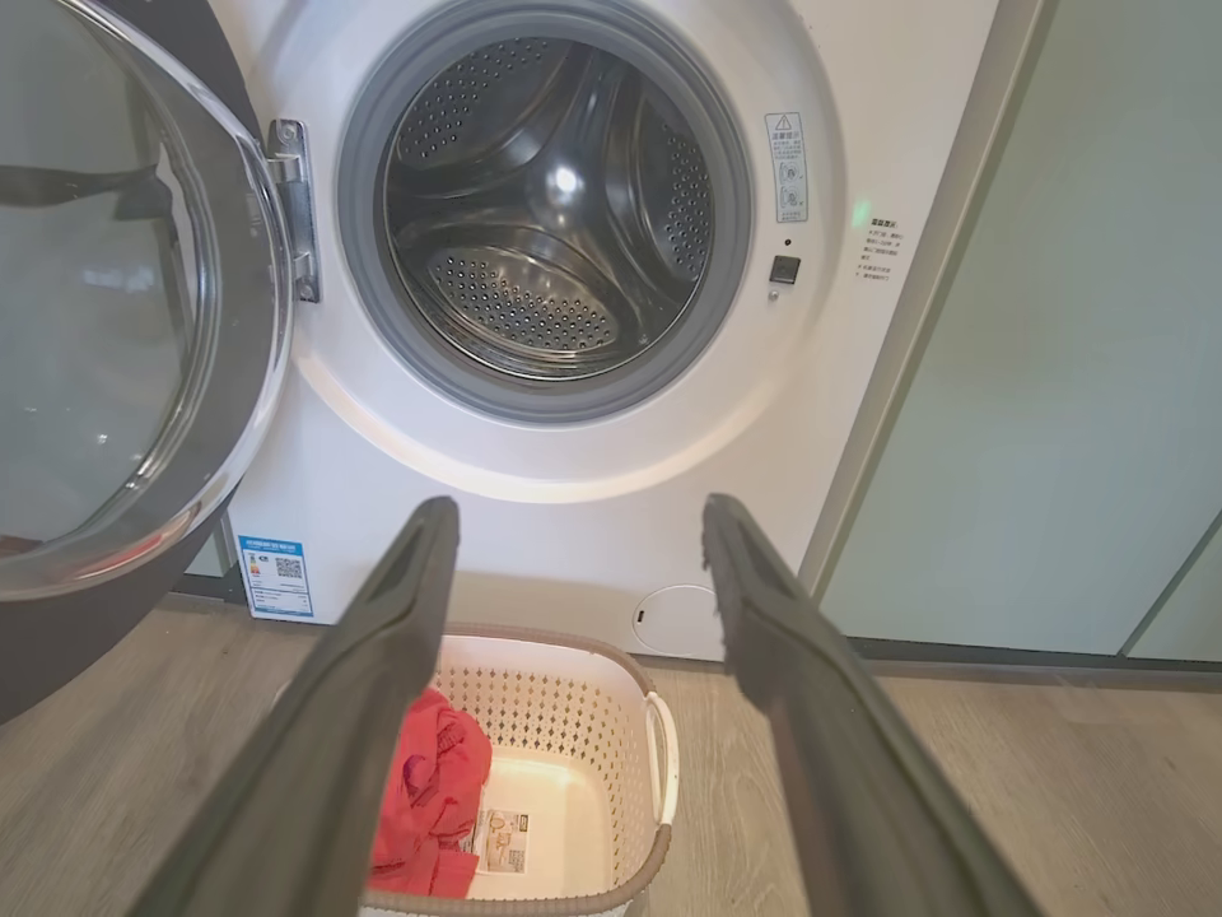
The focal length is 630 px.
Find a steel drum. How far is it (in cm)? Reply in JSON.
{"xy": [551, 218], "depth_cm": 51.1}
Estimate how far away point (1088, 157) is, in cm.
47.7
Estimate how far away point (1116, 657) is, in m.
0.76
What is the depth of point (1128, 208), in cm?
49.6
